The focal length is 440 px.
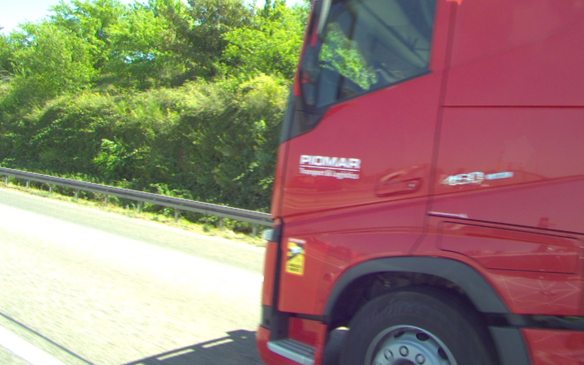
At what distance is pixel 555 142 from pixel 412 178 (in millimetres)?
781

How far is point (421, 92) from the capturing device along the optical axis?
240cm

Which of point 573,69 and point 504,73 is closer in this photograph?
point 573,69

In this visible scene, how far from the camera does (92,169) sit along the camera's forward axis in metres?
22.4

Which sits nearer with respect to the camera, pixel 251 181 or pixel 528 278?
pixel 528 278

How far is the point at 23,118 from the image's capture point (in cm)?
2688

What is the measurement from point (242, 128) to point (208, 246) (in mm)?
7821

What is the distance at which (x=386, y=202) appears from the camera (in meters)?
2.69

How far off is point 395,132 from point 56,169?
25.1 metres

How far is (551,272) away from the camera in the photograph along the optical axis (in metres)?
2.05

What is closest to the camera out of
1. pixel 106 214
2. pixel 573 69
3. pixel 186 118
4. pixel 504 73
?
pixel 573 69

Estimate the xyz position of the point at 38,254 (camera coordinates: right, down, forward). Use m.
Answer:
(-3.94, 1.10, 7.40)

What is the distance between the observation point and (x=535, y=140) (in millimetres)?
2141

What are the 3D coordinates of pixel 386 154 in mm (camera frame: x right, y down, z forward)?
(591, -169, 2702)

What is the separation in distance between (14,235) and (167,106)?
42.1 ft

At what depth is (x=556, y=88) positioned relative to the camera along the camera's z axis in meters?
2.13

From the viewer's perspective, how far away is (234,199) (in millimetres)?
16214

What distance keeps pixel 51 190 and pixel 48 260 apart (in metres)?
13.9

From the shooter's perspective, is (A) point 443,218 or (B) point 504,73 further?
(B) point 504,73

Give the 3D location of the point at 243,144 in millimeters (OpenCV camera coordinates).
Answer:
(-1779, -1387, 17149)

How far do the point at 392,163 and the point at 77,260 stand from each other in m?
6.17

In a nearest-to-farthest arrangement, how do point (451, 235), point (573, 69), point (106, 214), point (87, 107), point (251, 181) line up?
point (573, 69), point (451, 235), point (106, 214), point (251, 181), point (87, 107)

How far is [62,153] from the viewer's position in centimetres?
2458
